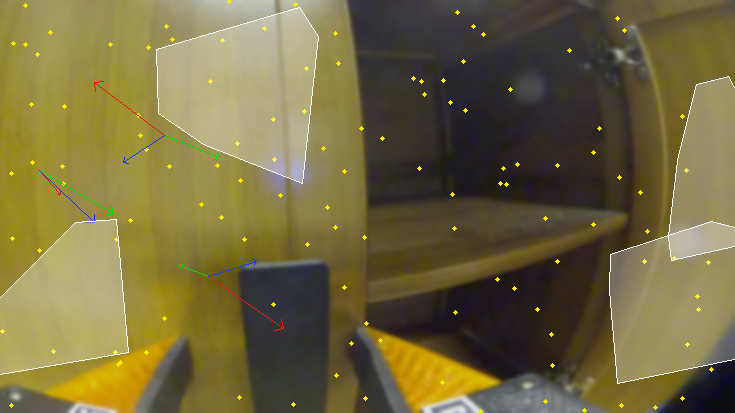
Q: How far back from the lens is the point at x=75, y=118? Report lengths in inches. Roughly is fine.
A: 4 in
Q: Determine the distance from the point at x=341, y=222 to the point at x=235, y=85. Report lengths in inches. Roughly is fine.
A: 3 in
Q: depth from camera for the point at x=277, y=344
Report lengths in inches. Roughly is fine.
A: 5 in
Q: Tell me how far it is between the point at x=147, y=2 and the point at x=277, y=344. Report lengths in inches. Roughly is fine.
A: 7 in
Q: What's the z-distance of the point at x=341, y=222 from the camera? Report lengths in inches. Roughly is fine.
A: 5 in
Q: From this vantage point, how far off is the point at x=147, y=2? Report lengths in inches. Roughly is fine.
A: 4 in
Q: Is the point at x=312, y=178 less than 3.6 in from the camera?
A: nope
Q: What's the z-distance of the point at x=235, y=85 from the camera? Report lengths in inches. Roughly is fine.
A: 4 in
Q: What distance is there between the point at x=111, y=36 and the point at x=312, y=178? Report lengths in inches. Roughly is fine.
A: 4 in
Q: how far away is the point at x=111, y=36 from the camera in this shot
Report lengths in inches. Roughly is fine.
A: 4 in
